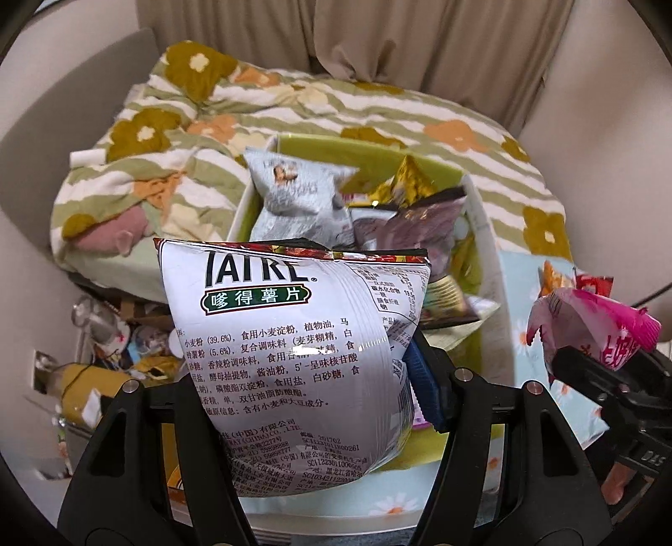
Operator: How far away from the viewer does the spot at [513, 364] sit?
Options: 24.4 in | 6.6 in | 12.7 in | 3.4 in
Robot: 6.6 in
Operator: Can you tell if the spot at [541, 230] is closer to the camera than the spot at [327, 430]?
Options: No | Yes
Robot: No
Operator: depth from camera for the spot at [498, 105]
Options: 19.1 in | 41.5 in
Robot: 41.5 in
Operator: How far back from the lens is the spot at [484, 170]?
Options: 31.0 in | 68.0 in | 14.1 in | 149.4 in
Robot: 31.0 in
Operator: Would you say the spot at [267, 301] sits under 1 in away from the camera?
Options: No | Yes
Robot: No
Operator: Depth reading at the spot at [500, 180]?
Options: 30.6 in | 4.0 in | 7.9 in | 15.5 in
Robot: 30.6 in
